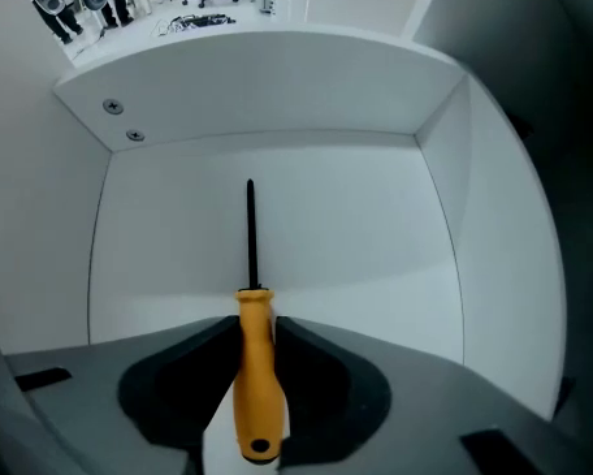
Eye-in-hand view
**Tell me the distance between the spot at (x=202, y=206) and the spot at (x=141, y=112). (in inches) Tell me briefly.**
Around 3.3 in.

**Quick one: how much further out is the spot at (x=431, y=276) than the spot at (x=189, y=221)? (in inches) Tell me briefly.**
Roughly 1.1 in.

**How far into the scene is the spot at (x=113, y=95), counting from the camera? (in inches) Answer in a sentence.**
The spot at (x=113, y=95) sits about 2.9 in away.

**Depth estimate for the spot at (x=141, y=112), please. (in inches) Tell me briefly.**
3.7 in or so.

